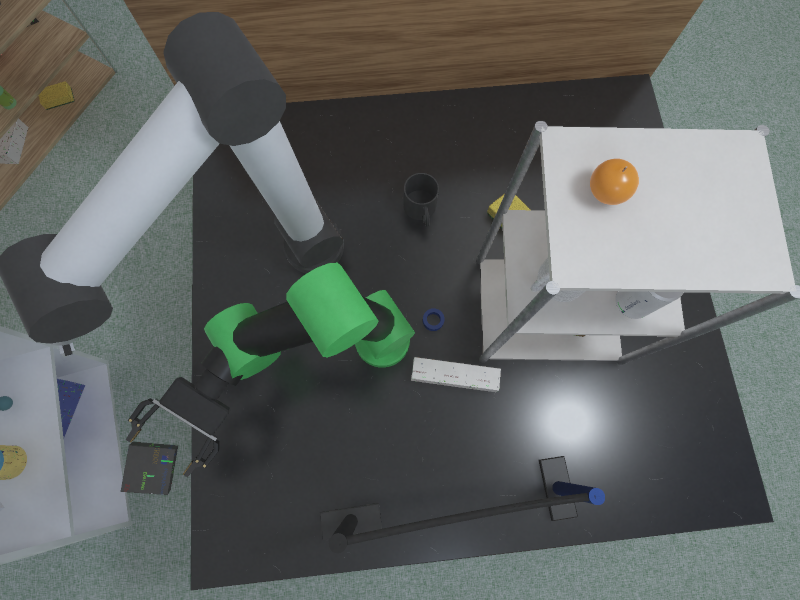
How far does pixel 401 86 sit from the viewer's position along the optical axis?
4.493ft

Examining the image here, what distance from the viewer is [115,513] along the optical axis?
1.671m

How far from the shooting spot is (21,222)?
1.959 m

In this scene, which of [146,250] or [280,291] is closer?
[280,291]

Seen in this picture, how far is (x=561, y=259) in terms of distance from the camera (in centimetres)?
68.8

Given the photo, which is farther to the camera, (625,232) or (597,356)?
(597,356)

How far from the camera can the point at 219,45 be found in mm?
628

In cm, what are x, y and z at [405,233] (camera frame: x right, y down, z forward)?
(1.3, -16.3, 128.5)

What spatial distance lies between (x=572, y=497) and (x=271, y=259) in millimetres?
829

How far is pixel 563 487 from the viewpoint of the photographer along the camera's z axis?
41.09 inches

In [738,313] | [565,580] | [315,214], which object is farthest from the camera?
[565,580]

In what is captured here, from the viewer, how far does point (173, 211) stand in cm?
198.0

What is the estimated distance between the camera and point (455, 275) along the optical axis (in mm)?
1257

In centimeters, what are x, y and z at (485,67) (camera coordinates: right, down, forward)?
(21.7, -59.1, 133.3)

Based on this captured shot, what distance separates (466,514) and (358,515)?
0.286 metres

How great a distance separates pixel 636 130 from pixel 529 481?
741mm

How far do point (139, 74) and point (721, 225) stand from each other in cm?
223.6
